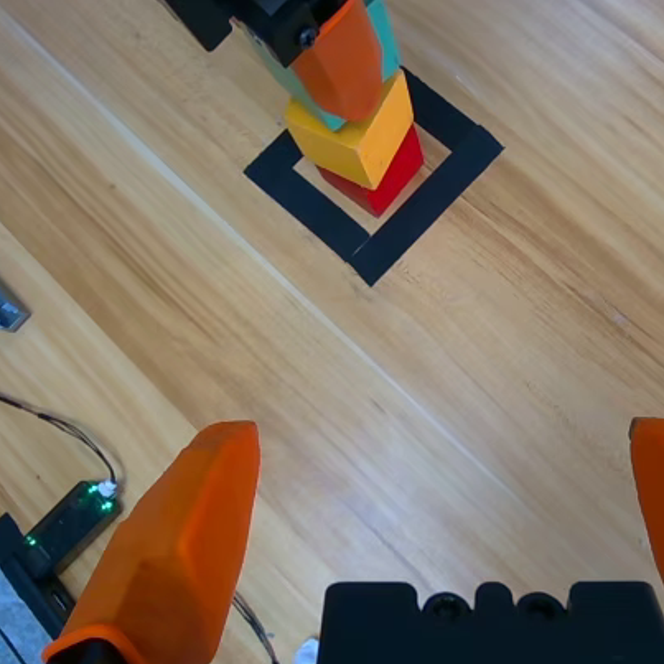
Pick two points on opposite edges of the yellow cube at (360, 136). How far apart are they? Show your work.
Physical size ≈ 5.2 cm
Edges: (302, 152), (410, 123)
Apparent size = √((410 - 302)² + (152 - 123)²) = 112 px
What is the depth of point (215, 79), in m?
0.369
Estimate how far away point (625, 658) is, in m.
0.075
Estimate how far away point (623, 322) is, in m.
0.322
